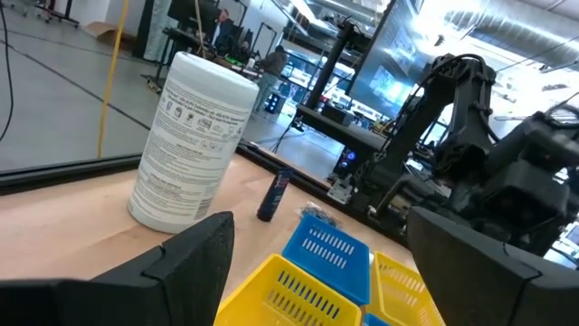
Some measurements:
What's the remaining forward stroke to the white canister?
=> around 8.8 inches
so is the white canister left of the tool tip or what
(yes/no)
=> yes
